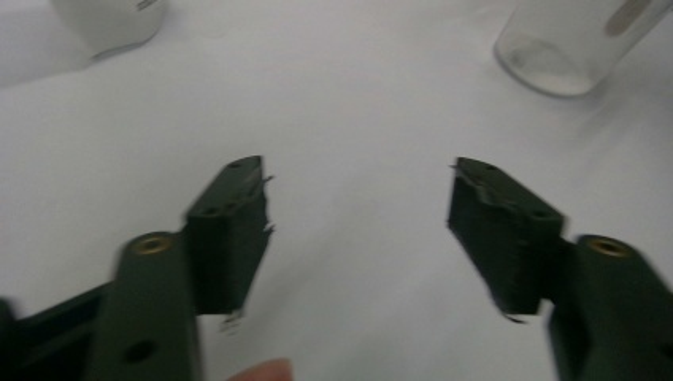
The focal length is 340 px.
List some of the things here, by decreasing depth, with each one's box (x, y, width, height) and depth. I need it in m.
1. clear plastic cup: [495, 0, 178, 97], 0.223 m
2. white cup: [51, 0, 116, 56], 0.178 m

